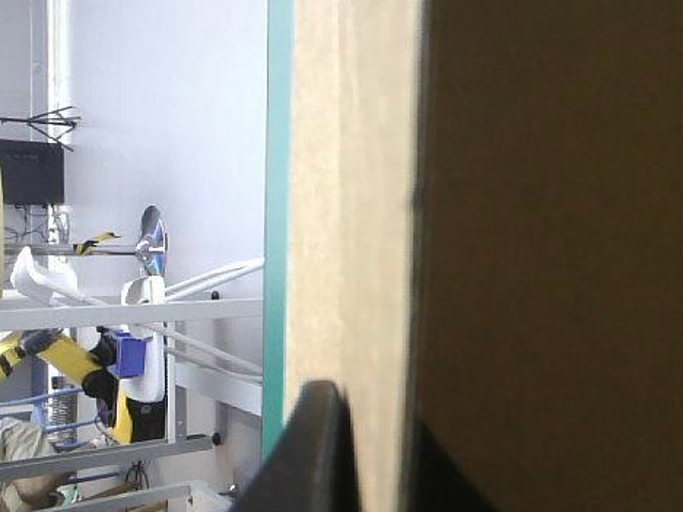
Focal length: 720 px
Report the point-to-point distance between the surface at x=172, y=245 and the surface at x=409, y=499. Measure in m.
Straight line: 2.70 m.
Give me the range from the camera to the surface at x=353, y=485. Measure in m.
The depth is 0.10 m.
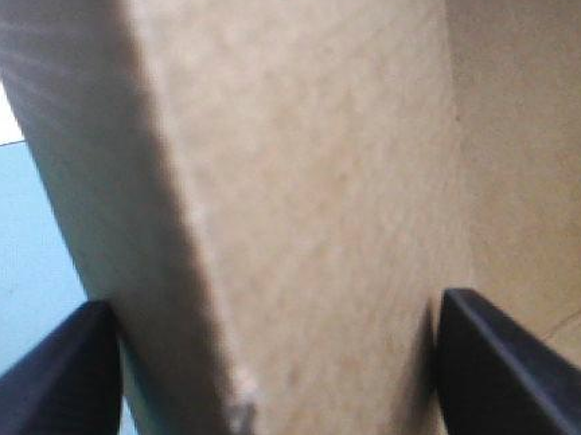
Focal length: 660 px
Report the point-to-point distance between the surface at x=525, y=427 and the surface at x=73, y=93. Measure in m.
Straight line: 0.07 m.
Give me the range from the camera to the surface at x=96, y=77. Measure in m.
The depth is 0.07 m.
